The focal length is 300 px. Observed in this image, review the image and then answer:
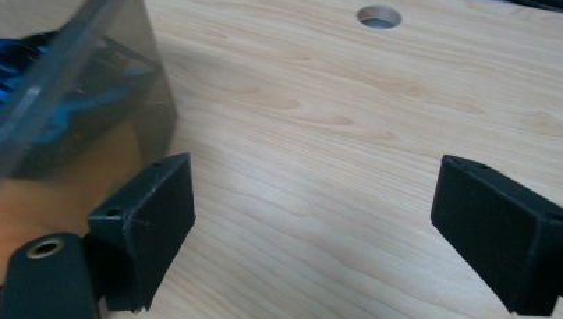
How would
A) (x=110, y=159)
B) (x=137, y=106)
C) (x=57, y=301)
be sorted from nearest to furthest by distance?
(x=57, y=301) → (x=110, y=159) → (x=137, y=106)

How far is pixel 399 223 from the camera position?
0.666 ft

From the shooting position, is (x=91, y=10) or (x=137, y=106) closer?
(x=91, y=10)

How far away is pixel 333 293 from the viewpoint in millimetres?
180

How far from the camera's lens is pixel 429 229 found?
0.20 metres

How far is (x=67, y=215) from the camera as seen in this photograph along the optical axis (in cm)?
12.8

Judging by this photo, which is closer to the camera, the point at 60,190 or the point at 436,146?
the point at 60,190

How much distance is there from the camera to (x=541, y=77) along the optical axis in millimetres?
276

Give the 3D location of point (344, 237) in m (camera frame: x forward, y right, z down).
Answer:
(0.199, 0.042, 0.051)

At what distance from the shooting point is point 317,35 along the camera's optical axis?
0.33m

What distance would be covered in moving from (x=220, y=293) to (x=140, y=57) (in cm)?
15.3

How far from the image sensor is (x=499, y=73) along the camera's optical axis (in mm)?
281

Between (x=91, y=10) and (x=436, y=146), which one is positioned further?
(x=436, y=146)

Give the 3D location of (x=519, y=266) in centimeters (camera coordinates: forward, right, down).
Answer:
(6.4, 5.1, 2.3)

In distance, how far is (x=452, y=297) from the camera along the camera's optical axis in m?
0.18

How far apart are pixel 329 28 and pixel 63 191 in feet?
0.97

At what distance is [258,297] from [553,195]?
21.4cm

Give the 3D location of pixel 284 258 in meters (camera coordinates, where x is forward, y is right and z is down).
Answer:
(0.194, 0.002, 0.063)

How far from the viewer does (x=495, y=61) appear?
291 mm

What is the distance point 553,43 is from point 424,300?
304 millimetres

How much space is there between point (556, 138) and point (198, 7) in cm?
38.5

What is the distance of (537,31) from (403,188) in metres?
0.26

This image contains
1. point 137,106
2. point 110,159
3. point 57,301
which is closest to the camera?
point 57,301
